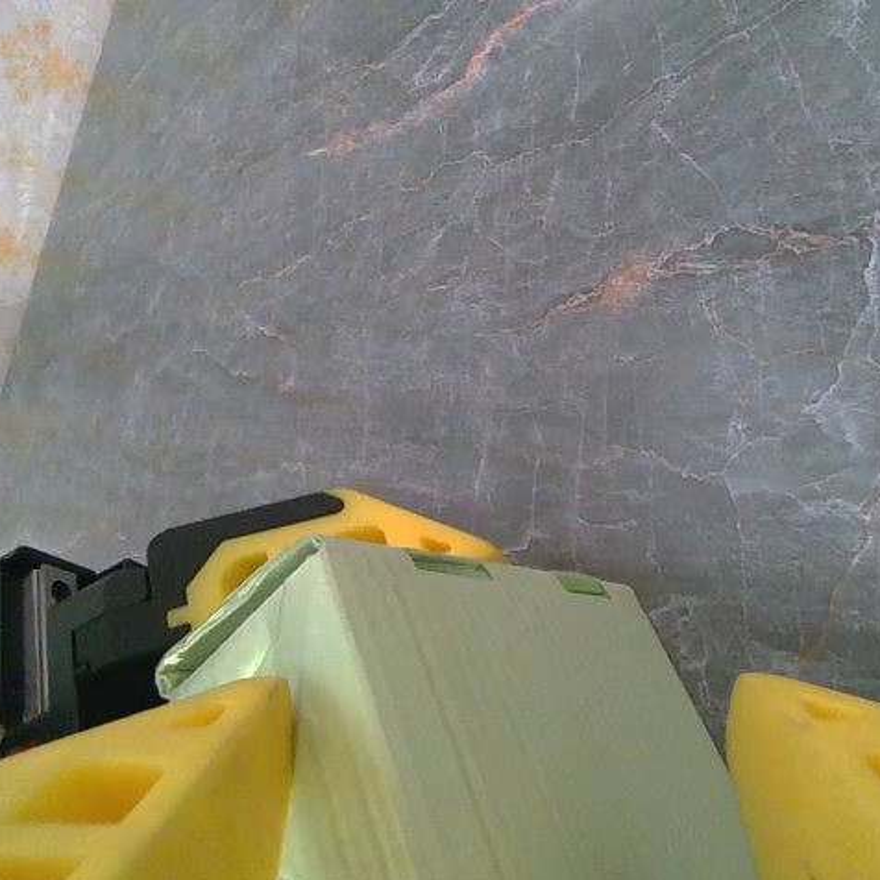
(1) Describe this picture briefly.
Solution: A pale green cardboard box sits among yellow gripper fingers, with a grey stone-look surface behind it.
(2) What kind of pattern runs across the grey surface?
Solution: It has a marbled, stone-like look with thin pale veins and a few rusty orange streaks.
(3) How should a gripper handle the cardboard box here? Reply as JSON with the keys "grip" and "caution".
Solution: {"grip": "Close gently on two opposite sides of the box", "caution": "Avoid squeezing hard, as the cardboard could crush or crease"}
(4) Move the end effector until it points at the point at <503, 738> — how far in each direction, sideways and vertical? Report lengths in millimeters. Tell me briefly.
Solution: Approximately 1 mm left and 6 mm down.
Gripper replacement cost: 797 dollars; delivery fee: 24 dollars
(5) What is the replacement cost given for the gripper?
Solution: 797 dollars
